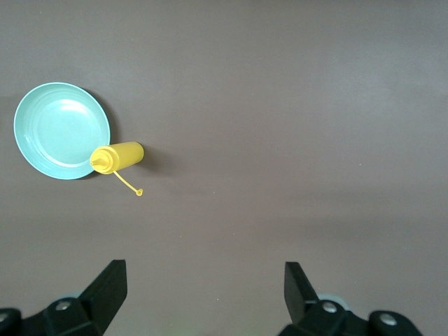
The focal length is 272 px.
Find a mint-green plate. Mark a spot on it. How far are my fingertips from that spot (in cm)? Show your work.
Where the fingertips would meet: pixel (207, 267), depth ≈ 16.4 cm
Mint-green plate: pixel (60, 130), depth ≈ 57.3 cm
Ahead = object depth - fingertip depth = 57.3 - 16.4 = 40.9 cm
Right of the fingertips ≈ -34.1 cm
Down from the fingertips ≈ -14.4 cm
Straight-line distance = √(ahead² + right² + down²) = √(40.9² + (-34.1)² + (-14.4)²) = 55.2 cm
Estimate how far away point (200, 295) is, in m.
0.638
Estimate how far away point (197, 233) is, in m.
0.612
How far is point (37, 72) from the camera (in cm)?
56.0
